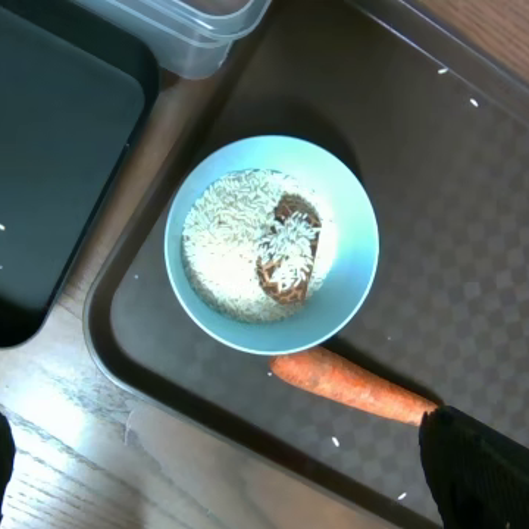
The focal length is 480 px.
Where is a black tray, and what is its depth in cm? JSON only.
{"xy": [516, 321], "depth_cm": 33.3}
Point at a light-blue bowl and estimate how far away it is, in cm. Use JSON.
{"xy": [278, 153], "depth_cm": 27.7}
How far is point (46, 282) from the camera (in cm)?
29.3
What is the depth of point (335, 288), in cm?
28.9
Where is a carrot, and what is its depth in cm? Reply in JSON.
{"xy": [313, 369], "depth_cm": 28.5}
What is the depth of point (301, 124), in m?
0.309
